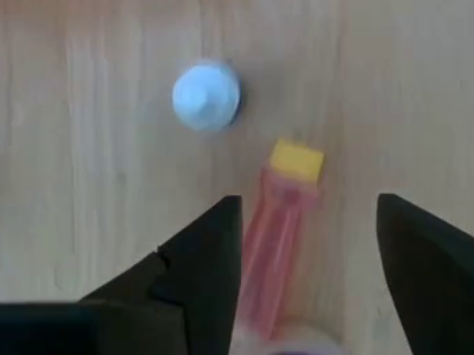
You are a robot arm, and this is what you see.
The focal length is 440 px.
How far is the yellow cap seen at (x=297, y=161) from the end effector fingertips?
Roughly 0.026 meters
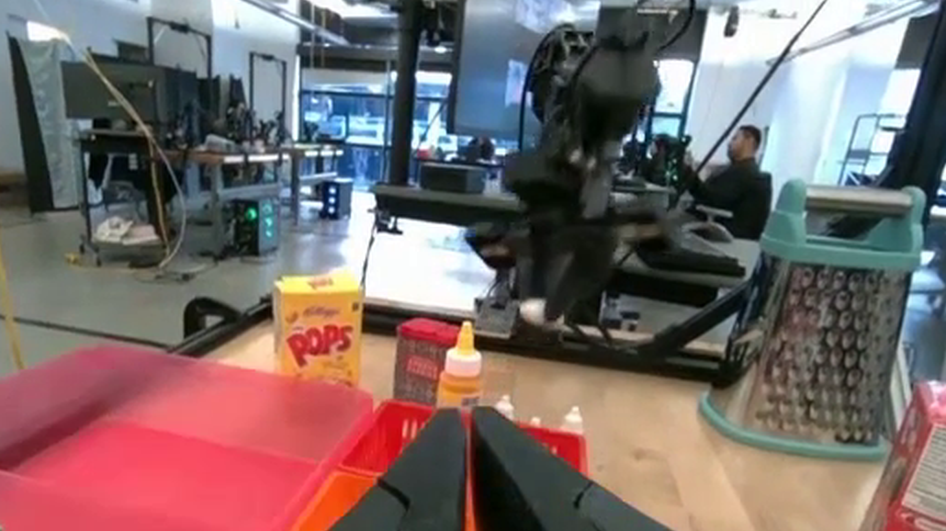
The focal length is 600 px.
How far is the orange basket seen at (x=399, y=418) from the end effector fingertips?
Roughly 0.347 meters
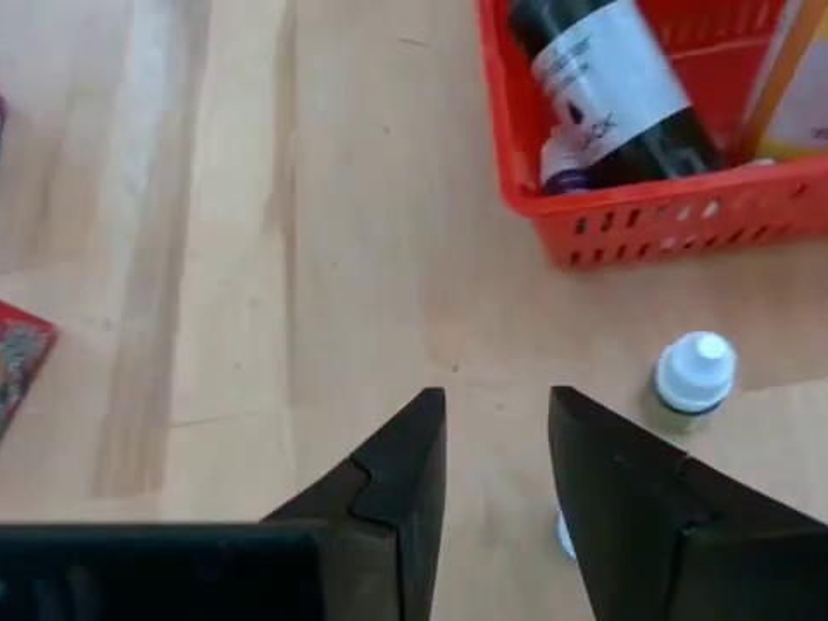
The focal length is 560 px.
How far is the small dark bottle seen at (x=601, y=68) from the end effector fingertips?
Roughly 0.113 meters
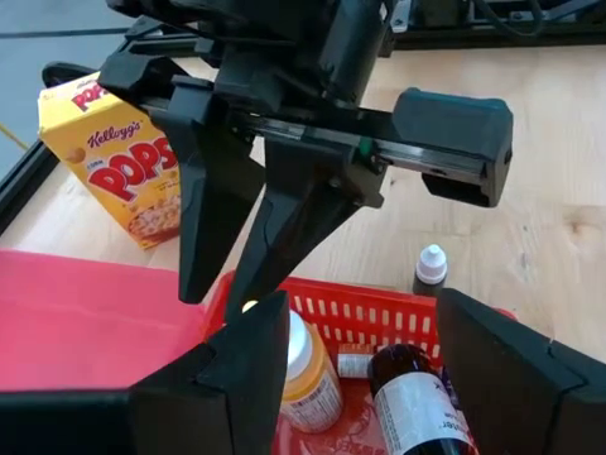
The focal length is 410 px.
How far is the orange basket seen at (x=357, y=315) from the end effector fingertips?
Roughly 0.109 meters
